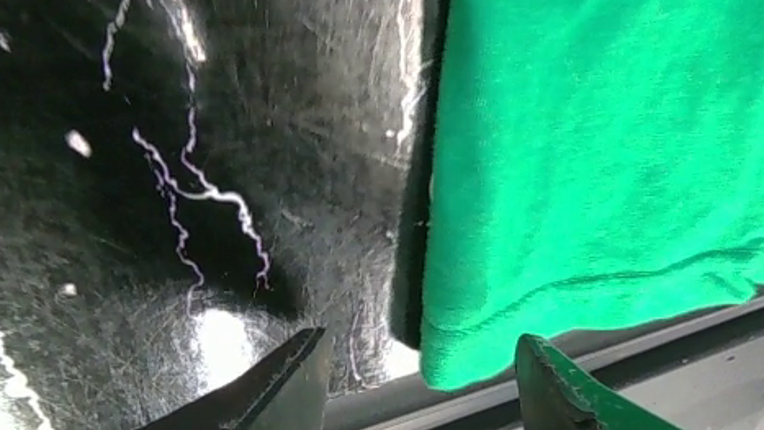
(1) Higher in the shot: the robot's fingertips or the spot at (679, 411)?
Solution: the robot's fingertips
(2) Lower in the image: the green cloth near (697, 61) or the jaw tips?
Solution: the jaw tips
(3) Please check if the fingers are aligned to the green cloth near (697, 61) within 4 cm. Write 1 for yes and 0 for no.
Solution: 0
